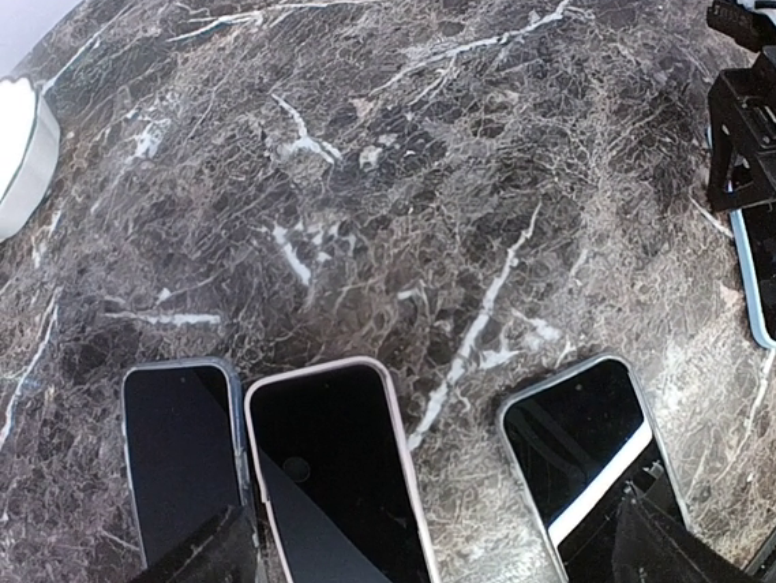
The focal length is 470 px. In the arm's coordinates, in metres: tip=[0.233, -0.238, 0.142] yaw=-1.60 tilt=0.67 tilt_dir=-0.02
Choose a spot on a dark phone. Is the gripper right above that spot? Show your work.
Dark phone: pixel (177, 407)
Going straight down, the gripper lands at: (437, 463)
Gap right in the picture ≈ -0.135 m
Gap up in the picture ≈ 0.024 m
Picture right, in the arm's axes = (cos(yaw), sin(yaw)) = (cos(-1.60), sin(-1.60)) = (-0.029, -1.000)
Picture up, in the arm's axes = (-sin(yaw), cos(yaw)) = (1.000, -0.029)
Move = gap right × picture right + gap up × picture up = -0.135 × (-0.029, -1.000) + 0.024 × (1.000, -0.029) = (0.028, 0.134) m
Goal = tip + move = (0.233, -0.238) + (0.028, 0.134) = (0.261, -0.104) m
Length of the move = √(0.028² + 0.134²) = 0.137 m
Lined up (within 0.02 m)? 0.137 ≥ 0.02, so no
